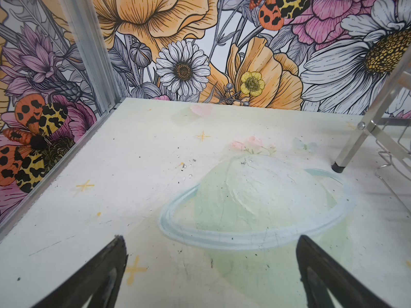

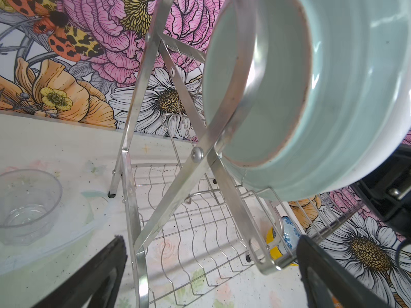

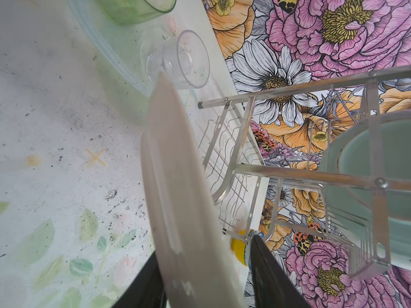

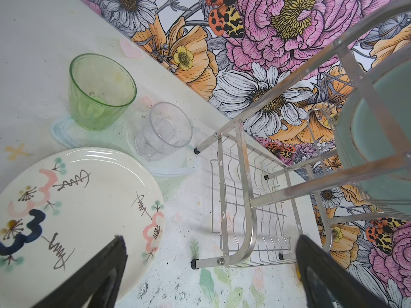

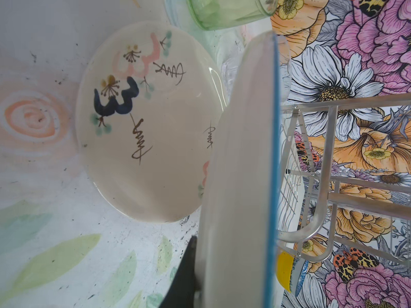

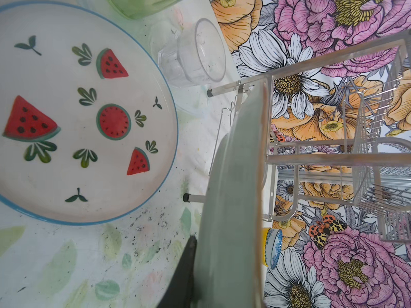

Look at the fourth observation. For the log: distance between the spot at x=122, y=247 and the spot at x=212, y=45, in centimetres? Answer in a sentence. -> A string stretched from the spot at x=122, y=247 to the spot at x=212, y=45 would measure 48.0 cm.
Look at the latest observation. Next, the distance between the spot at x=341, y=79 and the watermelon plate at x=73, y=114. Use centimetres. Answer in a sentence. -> The spot at x=341, y=79 and the watermelon plate at x=73, y=114 are 63.1 cm apart.
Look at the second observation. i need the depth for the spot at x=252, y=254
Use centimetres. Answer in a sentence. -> The camera is separated from the spot at x=252, y=254 by 9.7 cm.
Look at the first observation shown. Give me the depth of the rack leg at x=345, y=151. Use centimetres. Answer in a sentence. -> The rack leg at x=345, y=151 has a depth from the camera of 25.6 cm.
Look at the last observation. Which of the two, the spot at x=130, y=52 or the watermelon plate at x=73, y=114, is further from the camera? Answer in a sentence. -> Between the spot at x=130, y=52 and the watermelon plate at x=73, y=114, the greater distance from the camera belongs to the spot at x=130, y=52.
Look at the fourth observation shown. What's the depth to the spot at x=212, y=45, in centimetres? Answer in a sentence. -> The image puts the spot at x=212, y=45 at a depth of 44.9 cm.
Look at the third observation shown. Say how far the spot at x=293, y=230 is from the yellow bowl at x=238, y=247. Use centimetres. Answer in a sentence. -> The actual distance between the spot at x=293, y=230 and the yellow bowl at x=238, y=247 is close to 40.3 cm.
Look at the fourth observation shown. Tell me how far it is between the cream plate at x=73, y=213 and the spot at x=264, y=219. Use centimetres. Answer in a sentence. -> As the crow flies, the cream plate at x=73, y=213 to the spot at x=264, y=219 is 46.5 cm.
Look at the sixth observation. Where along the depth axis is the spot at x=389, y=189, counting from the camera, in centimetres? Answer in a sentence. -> The image puts the spot at x=389, y=189 at a depth of 71.3 cm.
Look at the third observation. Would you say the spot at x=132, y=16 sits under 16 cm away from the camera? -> nope
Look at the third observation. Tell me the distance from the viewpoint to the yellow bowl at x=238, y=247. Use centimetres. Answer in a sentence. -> From where the picture was taken, the yellow bowl at x=238, y=247 is about 59.0 cm away.
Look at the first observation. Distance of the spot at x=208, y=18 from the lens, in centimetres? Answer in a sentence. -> Along the camera's viewing axis, the spot at x=208, y=18 is 34.0 cm out.
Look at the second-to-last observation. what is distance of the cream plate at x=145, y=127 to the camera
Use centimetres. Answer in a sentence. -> Relative to the camera, the cream plate at x=145, y=127 sits at a depth of 18.0 cm.
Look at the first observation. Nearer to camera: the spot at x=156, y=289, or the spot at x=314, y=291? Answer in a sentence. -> Between the spot at x=156, y=289 and the spot at x=314, y=291, the one more in the foreground is the spot at x=314, y=291.
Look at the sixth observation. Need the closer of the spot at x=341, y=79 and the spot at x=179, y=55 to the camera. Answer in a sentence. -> Of the two, the spot at x=341, y=79 and the spot at x=179, y=55, the one nearest the camera is the spot at x=179, y=55.
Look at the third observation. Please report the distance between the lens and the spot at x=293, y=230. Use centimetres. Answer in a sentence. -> The camera is separated from the spot at x=293, y=230 by 83.2 cm.
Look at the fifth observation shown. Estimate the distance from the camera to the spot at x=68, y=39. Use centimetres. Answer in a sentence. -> As far as I can tell, the spot at x=68, y=39 is 13.3 cm from the camera.
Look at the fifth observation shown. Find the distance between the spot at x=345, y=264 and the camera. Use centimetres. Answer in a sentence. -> The range from the camera to the spot at x=345, y=264 is 71.8 cm.
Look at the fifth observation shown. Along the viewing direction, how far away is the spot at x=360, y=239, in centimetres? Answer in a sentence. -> The spot at x=360, y=239 has a depth from the camera of 73.8 cm.
